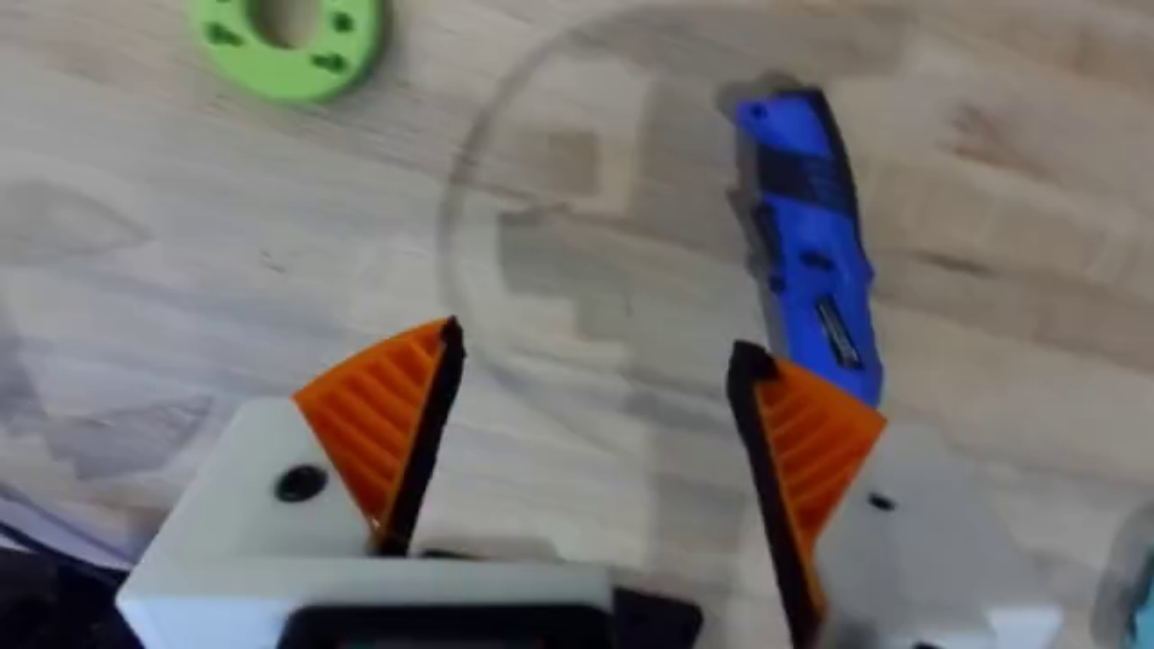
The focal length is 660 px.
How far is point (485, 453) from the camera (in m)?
0.416
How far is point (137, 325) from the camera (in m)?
0.384
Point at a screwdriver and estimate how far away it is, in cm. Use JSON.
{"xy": [806, 244], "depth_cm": 33.7}
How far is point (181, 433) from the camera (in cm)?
40.7
